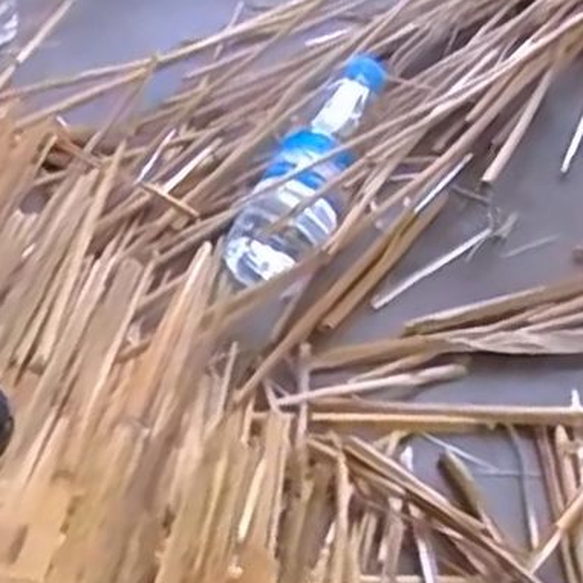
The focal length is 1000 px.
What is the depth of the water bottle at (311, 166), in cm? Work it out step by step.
Endpoints: (378, 57), (244, 287)
True span ≈ 19.8 cm
Span in pixels = √((378 − 244)² + (287 − 57)²) = 266 px
Distance = focal length × true span / span in pixels = 1000 × 19.8 / 266 = 74.4 cm
